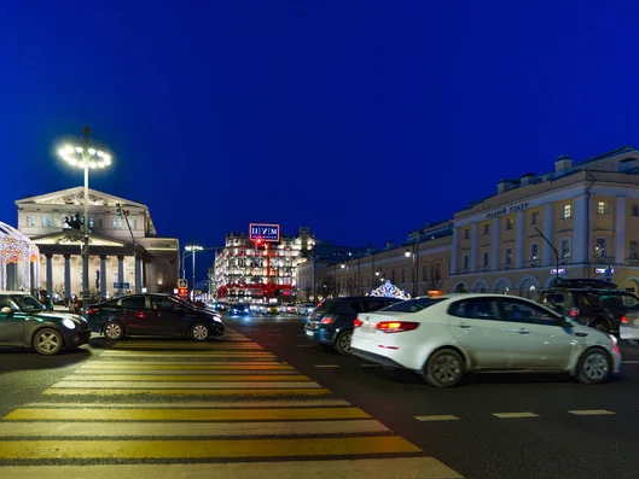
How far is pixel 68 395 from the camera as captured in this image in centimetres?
820

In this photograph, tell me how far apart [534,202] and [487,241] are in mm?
9583

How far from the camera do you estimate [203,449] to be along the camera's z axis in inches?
220

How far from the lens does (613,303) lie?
20.7 metres

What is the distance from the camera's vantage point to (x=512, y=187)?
63977 millimetres

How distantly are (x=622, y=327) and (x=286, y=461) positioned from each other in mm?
15688

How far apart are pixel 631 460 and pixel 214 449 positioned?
14.2 feet

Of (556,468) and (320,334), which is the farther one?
(320,334)

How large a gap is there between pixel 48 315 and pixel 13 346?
1182mm

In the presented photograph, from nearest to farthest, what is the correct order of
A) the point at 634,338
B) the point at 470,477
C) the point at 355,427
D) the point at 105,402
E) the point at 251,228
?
the point at 470,477, the point at 355,427, the point at 105,402, the point at 634,338, the point at 251,228

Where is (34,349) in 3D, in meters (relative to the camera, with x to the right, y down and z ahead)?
(-7.00, 2.70, 13.16)

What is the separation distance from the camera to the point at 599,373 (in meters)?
9.92

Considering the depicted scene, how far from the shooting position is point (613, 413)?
25.0 feet

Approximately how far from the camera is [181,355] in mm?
13312

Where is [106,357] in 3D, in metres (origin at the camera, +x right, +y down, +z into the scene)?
(-5.02, 2.80, 12.66)

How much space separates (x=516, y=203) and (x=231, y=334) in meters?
46.7

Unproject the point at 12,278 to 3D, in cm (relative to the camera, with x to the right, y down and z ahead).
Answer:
(-2435, 307, 4252)

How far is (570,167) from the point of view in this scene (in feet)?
196

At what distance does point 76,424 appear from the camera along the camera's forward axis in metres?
6.51

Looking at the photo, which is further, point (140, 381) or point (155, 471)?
point (140, 381)

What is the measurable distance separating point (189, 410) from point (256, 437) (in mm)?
1637

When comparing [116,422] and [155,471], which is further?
[116,422]

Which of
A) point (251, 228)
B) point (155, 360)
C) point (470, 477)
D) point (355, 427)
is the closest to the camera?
point (470, 477)
